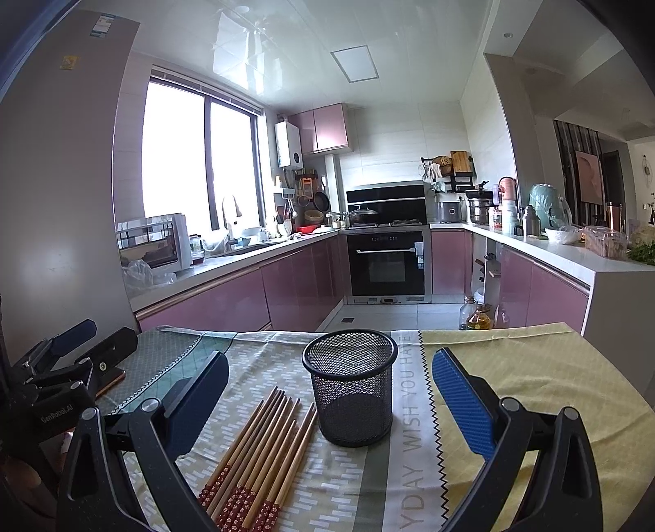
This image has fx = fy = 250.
distance from camera to the spot at x=440, y=266?
Answer:
approx. 2.28 m
distance from camera to the patterned tablecloth located at x=532, y=368?
Answer:
approx. 0.25 m
distance from camera to the spot at x=441, y=95?
Answer:
approx. 2.02 m
distance from camera to the spot at x=459, y=272?
Answer:
approx. 2.24 m
distance from camera to the spot at x=369, y=437?
Answer:
approx. 0.22 m
distance from camera to the spot at x=369, y=237?
Answer:
approx. 2.42 m
How much farther into the scene does the spot at x=220, y=176 lie than the spot at x=278, y=294?
Answer:
approx. 0.43 m
Compute the norm of the vector from the patterned tablecloth located at x=532, y=368 to the spot at x=220, y=176.
Answer:
approx. 2.26 m
